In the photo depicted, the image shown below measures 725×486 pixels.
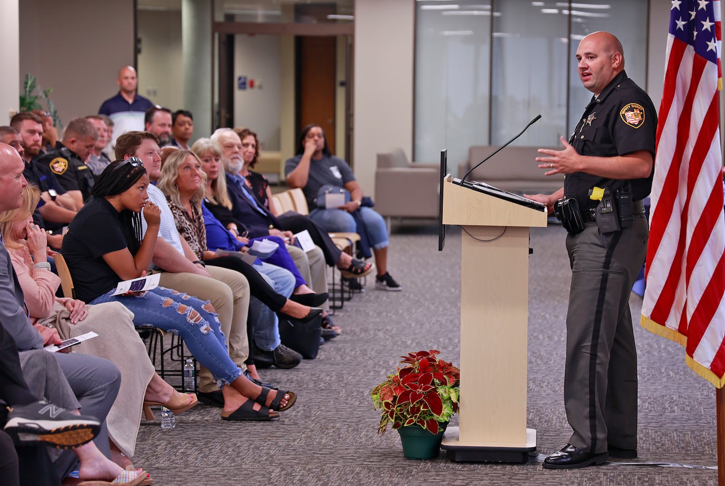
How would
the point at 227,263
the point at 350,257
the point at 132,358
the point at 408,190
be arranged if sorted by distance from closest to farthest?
the point at 132,358, the point at 227,263, the point at 350,257, the point at 408,190

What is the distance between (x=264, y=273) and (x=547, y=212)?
3.45m

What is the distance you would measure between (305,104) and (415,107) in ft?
31.5

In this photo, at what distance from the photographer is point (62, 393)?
16.0ft

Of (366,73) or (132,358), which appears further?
(366,73)

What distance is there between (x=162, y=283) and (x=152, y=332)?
0.28 metres

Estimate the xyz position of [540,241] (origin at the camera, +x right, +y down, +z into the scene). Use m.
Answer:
(2.21, -0.02, 20.59)

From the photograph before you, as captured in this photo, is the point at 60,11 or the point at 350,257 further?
the point at 60,11

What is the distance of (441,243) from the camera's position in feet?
20.3

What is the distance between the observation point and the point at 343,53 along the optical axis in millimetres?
32937

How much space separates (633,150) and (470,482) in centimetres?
130

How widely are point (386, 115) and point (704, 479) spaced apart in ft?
62.2

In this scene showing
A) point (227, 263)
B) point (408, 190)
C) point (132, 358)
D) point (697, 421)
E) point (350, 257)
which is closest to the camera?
point (132, 358)

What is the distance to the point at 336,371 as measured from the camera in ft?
29.3

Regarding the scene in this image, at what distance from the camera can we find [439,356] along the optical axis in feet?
30.8

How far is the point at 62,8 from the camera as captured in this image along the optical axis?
23.5 metres

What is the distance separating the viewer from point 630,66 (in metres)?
24.6

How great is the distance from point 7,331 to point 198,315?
2.64m

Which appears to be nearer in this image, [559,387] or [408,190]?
[559,387]

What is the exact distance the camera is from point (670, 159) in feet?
18.5

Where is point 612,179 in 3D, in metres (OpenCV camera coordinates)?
(0.90, -0.23, 5.96)

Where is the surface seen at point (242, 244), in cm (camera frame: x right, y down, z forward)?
(-70, 1, 973)

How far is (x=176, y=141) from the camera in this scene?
14.0 m
